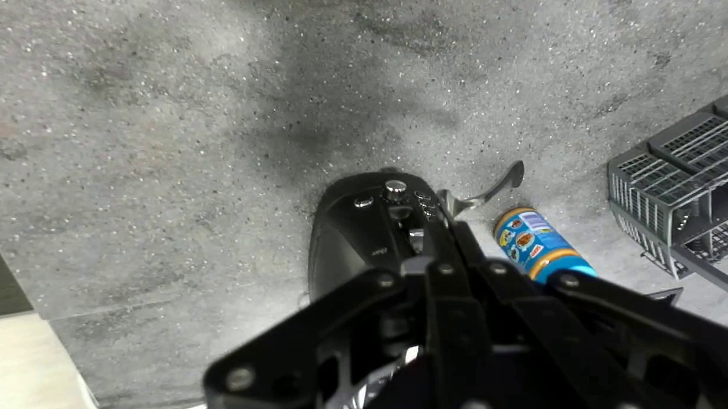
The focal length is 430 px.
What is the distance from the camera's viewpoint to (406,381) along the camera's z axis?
0.088 meters

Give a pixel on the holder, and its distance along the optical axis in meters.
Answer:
[639,197], 0.560 meters

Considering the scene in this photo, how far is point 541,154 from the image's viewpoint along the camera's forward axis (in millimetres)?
575

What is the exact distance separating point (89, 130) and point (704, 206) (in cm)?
71.7

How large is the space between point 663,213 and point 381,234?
1.178ft

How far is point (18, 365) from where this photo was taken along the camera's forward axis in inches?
24.73

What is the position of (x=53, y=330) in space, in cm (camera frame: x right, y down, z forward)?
(-39.8, 16.2, 55.6)

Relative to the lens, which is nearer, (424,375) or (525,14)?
(424,375)

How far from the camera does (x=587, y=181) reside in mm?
619

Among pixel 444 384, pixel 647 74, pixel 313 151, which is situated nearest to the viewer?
pixel 444 384

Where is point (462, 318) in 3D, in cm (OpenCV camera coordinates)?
(2.2, 2.6, 9.6)

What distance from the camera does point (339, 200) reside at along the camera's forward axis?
48.9 centimetres

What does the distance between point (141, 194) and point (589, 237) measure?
644 millimetres

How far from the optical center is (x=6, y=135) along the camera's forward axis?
0.417m

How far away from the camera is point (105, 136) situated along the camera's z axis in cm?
43.7

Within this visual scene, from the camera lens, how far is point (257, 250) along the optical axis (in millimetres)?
555

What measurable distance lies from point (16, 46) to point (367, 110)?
328 mm

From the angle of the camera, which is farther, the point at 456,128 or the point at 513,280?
the point at 456,128
